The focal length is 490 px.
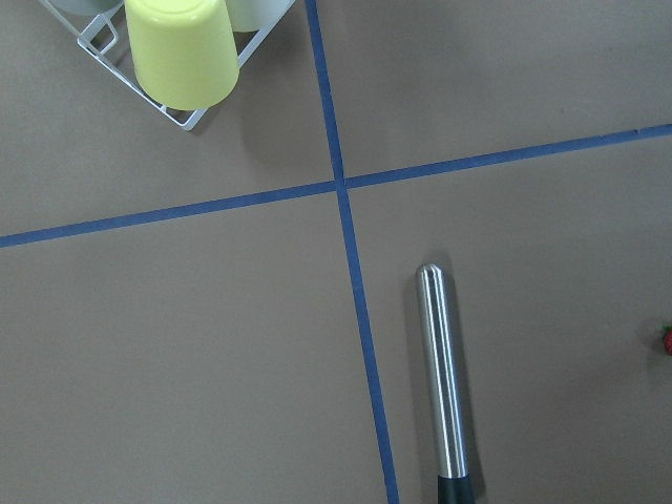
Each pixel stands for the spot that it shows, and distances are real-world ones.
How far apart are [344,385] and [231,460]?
11.6 cm

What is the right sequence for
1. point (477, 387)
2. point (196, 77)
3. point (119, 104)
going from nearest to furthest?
1. point (196, 77)
2. point (477, 387)
3. point (119, 104)

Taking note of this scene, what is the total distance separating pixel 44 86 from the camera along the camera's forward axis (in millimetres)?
450

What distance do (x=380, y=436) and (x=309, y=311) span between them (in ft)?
0.401

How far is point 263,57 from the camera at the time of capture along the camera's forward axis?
0.445 metres

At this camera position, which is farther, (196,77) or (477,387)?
(477,387)

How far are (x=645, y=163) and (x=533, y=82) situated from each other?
12.0cm

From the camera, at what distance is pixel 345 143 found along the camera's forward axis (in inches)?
17.16

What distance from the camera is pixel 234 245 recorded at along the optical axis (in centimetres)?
43.3

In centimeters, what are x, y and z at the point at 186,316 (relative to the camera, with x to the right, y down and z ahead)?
(-13.2, 5.4, 42.9)

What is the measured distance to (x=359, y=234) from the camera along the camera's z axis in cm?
42.9

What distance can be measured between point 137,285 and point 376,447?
0.827 ft

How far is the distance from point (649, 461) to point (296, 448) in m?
0.296

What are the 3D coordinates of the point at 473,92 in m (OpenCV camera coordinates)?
(0.122, -0.144, 0.435)

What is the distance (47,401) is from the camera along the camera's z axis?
42.8 cm

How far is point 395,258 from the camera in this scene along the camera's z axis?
0.427 metres

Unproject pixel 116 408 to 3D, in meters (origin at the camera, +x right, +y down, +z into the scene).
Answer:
(-0.192, 0.135, 0.426)

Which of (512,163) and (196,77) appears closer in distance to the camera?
(196,77)

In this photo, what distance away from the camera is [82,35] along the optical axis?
0.439 meters

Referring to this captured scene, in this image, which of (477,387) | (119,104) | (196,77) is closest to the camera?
(196,77)

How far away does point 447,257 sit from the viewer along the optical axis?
1.395 ft

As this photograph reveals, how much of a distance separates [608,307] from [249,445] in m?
0.329
